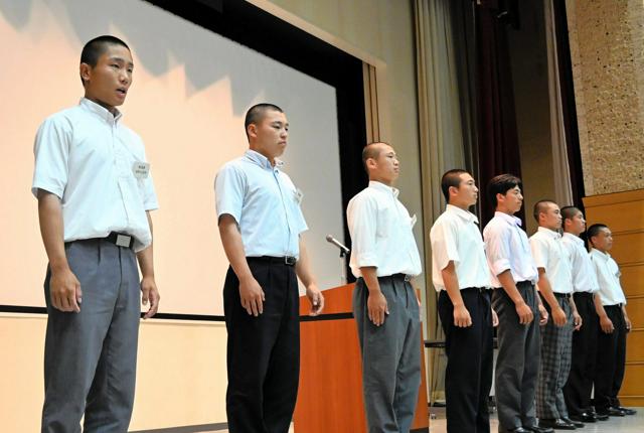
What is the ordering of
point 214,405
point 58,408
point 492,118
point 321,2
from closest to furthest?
point 58,408, point 214,405, point 321,2, point 492,118

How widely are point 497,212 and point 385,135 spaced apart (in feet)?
9.83

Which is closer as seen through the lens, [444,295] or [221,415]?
[444,295]

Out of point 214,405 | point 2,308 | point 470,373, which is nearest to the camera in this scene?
point 470,373

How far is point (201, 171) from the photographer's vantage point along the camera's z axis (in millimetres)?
5566

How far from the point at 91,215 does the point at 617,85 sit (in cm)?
582

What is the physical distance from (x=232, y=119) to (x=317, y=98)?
120cm

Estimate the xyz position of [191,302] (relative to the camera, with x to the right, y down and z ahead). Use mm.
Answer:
(-894, 590, 5332)

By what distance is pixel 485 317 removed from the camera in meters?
3.50

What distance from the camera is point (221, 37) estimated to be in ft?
19.3

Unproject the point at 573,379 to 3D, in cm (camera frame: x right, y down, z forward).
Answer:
(167, 108, 516)

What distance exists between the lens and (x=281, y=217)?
2570 mm

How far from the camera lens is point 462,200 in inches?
147

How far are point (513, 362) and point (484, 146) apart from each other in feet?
13.4

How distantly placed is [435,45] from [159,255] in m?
3.77

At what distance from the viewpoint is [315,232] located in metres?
6.52

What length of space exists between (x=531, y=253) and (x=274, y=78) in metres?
2.87

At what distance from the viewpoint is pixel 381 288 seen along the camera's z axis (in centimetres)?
308

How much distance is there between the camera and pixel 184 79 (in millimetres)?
5508

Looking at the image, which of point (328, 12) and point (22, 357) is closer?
point (22, 357)

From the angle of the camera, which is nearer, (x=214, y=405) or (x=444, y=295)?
(x=444, y=295)

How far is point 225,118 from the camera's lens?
5852 millimetres

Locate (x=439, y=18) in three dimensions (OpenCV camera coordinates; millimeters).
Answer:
(1161, -1959, 7703)
